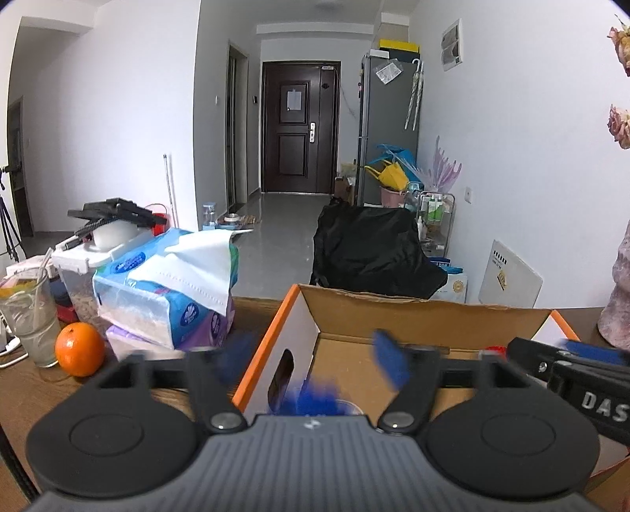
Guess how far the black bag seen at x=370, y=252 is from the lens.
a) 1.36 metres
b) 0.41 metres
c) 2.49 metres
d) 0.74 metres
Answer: a) 1.36 metres
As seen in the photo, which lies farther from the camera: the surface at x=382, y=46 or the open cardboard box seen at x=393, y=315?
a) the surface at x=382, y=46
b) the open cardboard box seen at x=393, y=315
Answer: a) the surface at x=382, y=46
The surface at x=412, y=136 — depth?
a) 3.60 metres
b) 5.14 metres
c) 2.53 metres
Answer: c) 2.53 metres
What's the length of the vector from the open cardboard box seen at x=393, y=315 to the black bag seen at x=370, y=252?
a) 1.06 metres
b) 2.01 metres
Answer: a) 1.06 metres
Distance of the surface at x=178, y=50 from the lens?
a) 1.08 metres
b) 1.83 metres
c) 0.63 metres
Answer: b) 1.83 metres
